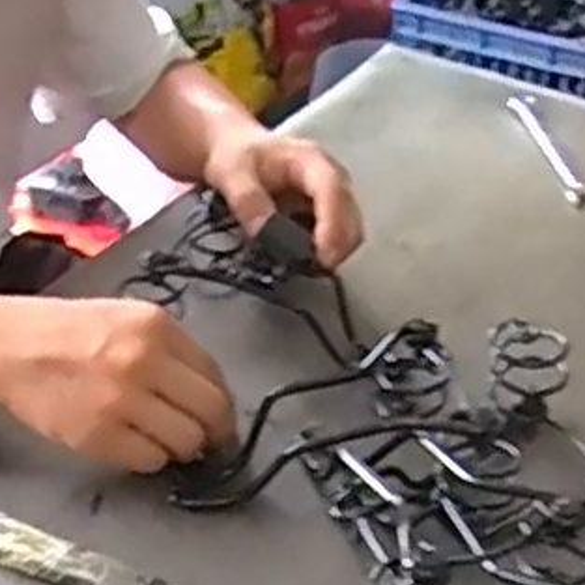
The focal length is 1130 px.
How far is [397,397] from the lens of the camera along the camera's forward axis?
697 mm

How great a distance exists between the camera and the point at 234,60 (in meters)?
2.615

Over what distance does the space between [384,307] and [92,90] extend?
0.400 metres

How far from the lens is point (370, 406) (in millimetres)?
696

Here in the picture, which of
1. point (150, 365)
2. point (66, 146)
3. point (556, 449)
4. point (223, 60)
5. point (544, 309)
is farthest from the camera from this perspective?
point (223, 60)

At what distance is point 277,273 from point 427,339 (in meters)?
0.106

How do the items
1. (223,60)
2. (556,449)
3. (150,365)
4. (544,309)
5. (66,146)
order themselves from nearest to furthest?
1. (150,365)
2. (556,449)
3. (544,309)
4. (66,146)
5. (223,60)

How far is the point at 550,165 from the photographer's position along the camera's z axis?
94.0cm

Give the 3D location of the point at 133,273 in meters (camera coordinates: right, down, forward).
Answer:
(-0.101, -0.012, 0.717)

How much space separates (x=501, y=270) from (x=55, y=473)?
1.208 ft

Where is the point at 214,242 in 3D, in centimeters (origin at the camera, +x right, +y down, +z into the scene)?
(-5.5, -3.5, 79.1)

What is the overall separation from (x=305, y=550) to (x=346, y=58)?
0.661 m

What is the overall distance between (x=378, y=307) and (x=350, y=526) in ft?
0.673

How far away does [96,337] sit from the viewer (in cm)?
60.0

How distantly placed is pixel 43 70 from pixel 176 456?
0.485m

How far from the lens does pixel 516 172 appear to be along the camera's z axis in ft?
3.079

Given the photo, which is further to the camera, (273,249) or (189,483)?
(273,249)

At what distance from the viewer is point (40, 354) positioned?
23.49 inches

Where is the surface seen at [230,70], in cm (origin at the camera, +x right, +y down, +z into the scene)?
(-14.2, -50.5, 261.9)

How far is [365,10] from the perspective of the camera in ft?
9.032

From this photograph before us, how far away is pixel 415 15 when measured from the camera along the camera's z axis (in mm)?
2196

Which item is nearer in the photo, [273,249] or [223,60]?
[273,249]

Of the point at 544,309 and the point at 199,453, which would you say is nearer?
the point at 199,453
